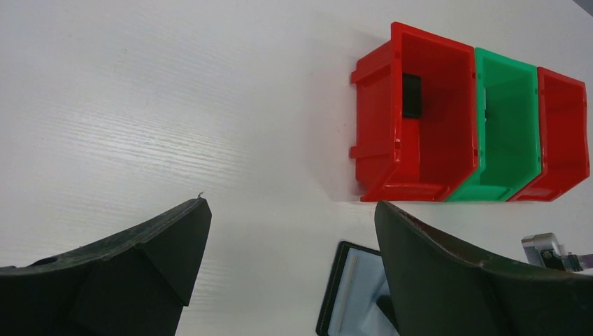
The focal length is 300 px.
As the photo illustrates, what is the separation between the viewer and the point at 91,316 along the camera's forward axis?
67mm

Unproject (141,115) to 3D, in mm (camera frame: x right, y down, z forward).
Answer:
(-142, -50, 269)

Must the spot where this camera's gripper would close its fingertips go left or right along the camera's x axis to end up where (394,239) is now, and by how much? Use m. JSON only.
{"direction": "right", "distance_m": 0.041}

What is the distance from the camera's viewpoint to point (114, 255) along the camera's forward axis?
7.8cm

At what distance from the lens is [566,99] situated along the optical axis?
45.4 centimetres

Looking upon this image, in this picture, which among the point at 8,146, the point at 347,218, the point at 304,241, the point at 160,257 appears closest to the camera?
the point at 160,257

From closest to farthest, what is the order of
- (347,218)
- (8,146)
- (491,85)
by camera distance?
(8,146) < (347,218) < (491,85)

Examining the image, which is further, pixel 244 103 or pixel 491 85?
pixel 491 85

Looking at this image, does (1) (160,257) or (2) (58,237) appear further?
(2) (58,237)

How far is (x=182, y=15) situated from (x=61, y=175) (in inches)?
7.05

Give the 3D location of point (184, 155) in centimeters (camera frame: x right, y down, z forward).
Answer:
(-10.8, -1.5, 28.2)

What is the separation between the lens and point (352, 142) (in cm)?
36.2

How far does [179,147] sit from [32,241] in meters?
0.131

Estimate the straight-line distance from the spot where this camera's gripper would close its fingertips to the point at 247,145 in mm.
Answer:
171

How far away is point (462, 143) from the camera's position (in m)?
0.347

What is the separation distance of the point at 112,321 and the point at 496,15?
24.84 inches

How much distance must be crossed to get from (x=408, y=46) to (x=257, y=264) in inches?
10.97

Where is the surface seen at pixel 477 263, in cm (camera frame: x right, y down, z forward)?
(4.2, 2.2, 7.1)

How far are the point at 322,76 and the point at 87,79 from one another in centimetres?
22.9

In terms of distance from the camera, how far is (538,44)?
0.542 metres

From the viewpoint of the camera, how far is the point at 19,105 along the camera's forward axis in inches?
9.18

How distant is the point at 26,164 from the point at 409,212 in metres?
0.392

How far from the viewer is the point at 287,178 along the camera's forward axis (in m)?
0.324

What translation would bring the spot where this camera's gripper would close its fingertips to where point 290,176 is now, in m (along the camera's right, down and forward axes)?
(-0.006, -0.012, 0.175)

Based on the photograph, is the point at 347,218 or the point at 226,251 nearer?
the point at 226,251

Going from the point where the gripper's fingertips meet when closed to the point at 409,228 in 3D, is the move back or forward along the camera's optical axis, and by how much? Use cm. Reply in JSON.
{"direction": "back", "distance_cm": 4.8}

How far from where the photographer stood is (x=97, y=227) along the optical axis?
0.250 meters
